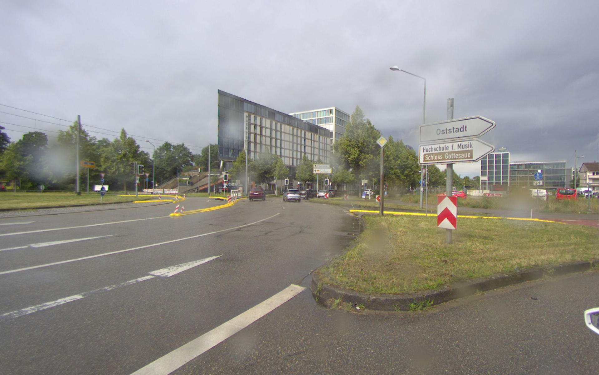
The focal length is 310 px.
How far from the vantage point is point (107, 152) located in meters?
59.8

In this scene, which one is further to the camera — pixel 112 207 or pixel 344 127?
pixel 344 127

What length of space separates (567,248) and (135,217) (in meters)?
13.0

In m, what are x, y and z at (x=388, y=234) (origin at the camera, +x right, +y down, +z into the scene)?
(2.34, 1.17, 8.33)

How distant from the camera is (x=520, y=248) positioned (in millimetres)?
6596

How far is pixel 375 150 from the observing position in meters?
49.8

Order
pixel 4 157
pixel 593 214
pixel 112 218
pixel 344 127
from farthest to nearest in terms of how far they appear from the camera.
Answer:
1. pixel 4 157
2. pixel 344 127
3. pixel 593 214
4. pixel 112 218

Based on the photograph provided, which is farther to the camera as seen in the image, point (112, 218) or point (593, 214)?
point (593, 214)

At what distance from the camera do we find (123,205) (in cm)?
1733

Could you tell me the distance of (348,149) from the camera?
48.4 metres

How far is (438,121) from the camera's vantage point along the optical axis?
749 cm

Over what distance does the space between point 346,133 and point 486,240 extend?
4500 centimetres

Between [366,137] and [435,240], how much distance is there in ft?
139

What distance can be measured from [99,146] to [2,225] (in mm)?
60430

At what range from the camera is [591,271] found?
5.64 metres

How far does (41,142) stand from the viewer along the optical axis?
7918cm

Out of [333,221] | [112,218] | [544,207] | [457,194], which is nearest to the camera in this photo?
[457,194]

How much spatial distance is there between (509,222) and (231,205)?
20.7 meters

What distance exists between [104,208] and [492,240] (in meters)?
16.6

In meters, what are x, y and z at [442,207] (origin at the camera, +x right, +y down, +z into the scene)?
(3.42, 0.42, 7.45)

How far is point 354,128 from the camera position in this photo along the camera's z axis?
163 feet

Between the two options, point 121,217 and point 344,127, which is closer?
point 121,217

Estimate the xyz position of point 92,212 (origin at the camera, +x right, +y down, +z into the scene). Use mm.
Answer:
(-8948, 936, 13137)
